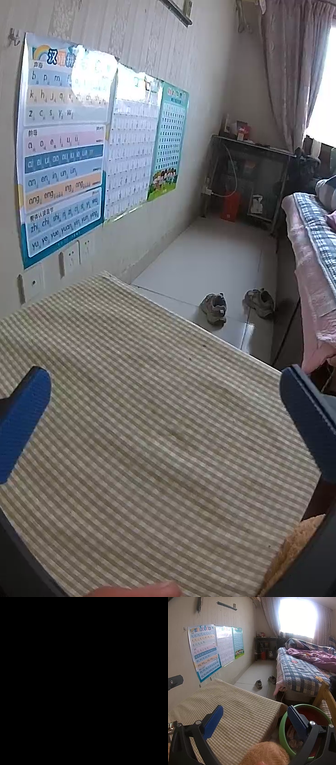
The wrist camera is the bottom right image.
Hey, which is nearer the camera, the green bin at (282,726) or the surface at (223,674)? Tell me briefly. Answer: That would be the green bin at (282,726).
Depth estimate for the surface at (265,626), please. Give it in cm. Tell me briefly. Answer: Maybe 213.8 cm.
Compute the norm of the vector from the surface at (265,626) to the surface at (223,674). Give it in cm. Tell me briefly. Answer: About 217.1 cm.
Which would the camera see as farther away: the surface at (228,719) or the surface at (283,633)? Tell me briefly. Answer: The surface at (283,633) lies farther out.
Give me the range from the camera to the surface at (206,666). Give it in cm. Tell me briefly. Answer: Somewhere near 75.7 cm.
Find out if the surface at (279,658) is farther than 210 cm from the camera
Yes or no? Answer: No
